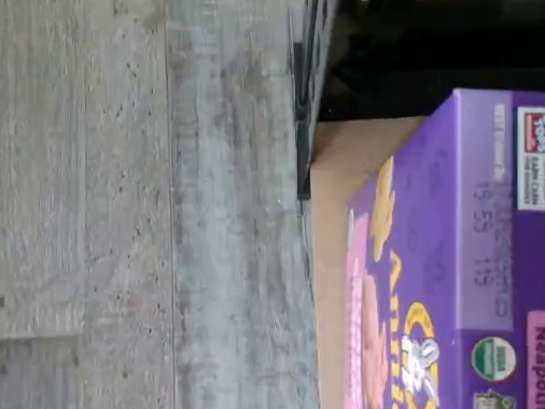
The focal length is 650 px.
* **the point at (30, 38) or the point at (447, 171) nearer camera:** the point at (447, 171)
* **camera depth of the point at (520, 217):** 0.151 metres
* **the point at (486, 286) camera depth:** 0.149 metres
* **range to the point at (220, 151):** 0.436 metres
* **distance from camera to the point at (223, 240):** 0.427 metres
